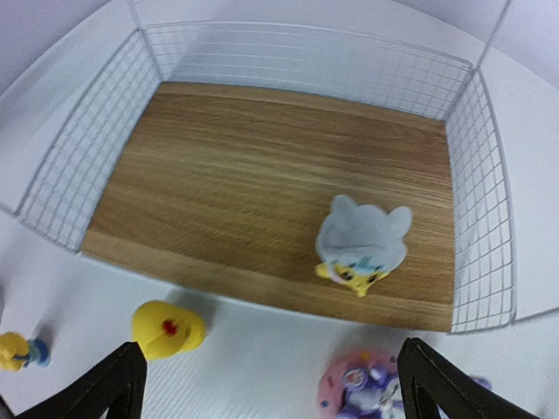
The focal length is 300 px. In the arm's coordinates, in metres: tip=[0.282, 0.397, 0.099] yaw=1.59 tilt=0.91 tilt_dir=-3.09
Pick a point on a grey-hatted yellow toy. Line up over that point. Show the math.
Grey-hatted yellow toy: pixel (361, 241)
Spot straight below the gripper: (279, 353)
Error right in the image ≈ 0.042 m
Error up in the image ≈ 0.052 m
Image right, in the arm's axes = (cos(yaw), sin(yaw)) = (cos(1.59), sin(1.59)) = (-0.019, 1.000)
Image up, in the arm's axes = (-sin(yaw), cos(yaw)) = (-1.000, -0.019)
Move = error right × image right + error up × image up = 0.042 × (-0.019, 1.000) + 0.052 × (-1.000, -0.019) = (-0.053, 0.041) m
Target = tip + move = (0.282, 0.397) + (-0.053, 0.041) = (0.229, 0.438) m
Distance to move = √((-0.053)² + 0.041²) = 0.067 m
Lined up to begin with (within 0.02 m)? 0.067 ≥ 0.02, so no
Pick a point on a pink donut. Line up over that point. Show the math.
Pink donut: pixel (330, 389)
Spot straight below the gripper: (279, 353)
Error right in the image ≈ 0.031 m
Error up in the image ≈ -0.025 m
Image right, in the arm's axes = (cos(yaw), sin(yaw)) = (cos(1.59), sin(1.59)) = (-0.019, 1.000)
Image up, in the arm's axes = (-sin(yaw), cos(yaw)) = (-1.000, -0.019)
Move = error right × image right + error up × image up = 0.031 × (-0.019, 1.000) + (-0.025) × (-1.000, -0.019) = (0.024, 0.031) m
Target = tip + move = (0.282, 0.397) + (0.024, 0.031) = (0.306, 0.428) m
Distance to move = √(0.024² + 0.031²) = 0.039 m
Lined up to begin with (within 0.02 m)? 0.039 ≥ 0.02, so no
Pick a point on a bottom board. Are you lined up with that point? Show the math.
Bottom board: pixel (262, 183)
Spot straight below the gripper: (279, 353)
Error right in the image ≈ -0.010 m
Error up in the image ≈ 0.121 m
Image right, in the arm's axes = (cos(yaw), sin(yaw)) = (cos(1.59), sin(1.59)) = (-0.019, 1.000)
Image up, in the arm's axes = (-sin(yaw), cos(yaw)) = (-1.000, -0.019)
Move = error right × image right + error up × image up = -0.010 × (-0.019, 1.000) + 0.121 × (-1.000, -0.019) = (-0.121, -0.012) m
Target = tip + move = (0.282, 0.397) + (-0.121, -0.012) = (0.161, 0.385) m
Distance to move = √((-0.121)² + (-0.012)²) = 0.122 m
Lined up (within 0.02 m)? 0.122 ≥ 0.02, so no
